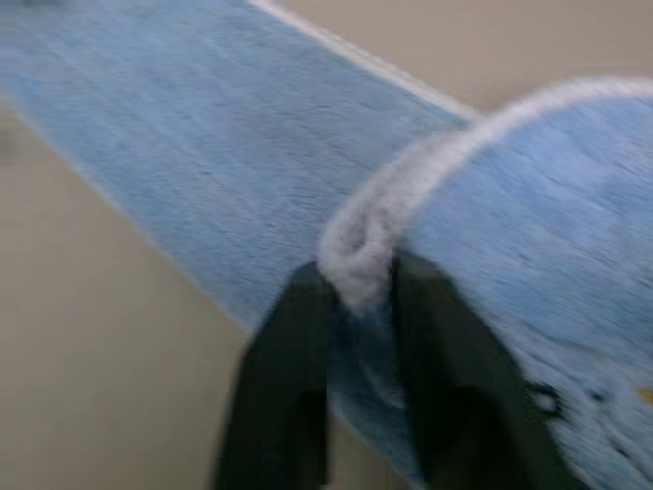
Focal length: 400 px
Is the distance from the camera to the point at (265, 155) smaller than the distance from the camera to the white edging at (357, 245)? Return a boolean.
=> False
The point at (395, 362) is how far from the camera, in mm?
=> ~84 mm.
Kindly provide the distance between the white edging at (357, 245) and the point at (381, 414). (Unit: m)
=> ~0.036 m.
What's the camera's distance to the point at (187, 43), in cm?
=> ~15.8 cm.
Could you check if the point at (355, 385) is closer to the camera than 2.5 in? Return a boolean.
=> False
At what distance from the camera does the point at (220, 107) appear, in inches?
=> ~5.5 in.
